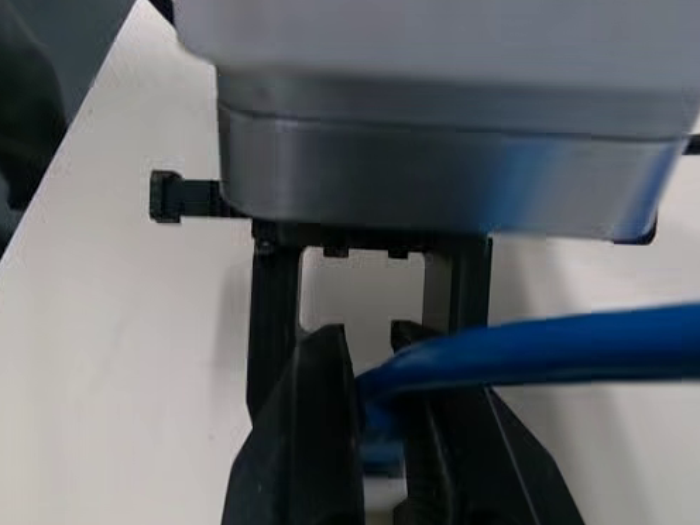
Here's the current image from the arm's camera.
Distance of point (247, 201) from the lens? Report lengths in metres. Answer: ~0.076 m
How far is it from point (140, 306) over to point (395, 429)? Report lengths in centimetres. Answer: ~11.5 cm
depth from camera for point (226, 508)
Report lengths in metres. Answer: ~0.062 m
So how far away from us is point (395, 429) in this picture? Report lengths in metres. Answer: ~0.080 m
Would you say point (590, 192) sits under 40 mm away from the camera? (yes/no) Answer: no
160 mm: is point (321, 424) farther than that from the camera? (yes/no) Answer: no
